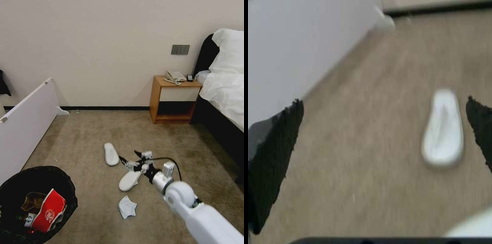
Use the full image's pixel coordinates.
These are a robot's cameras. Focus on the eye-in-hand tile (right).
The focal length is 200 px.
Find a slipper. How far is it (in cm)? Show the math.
Location: (443, 129)
Edge pixels: (425, 128), (462, 128)
Span in the image = 462 - 425 = 37 px
Real span ≈ 10.2 cm
Depth = focal length · real span / span in the image = 200 · 10.2 / 37 = 55.1 cm
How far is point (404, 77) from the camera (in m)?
0.867
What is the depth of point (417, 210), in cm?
47.0
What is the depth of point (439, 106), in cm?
64.6
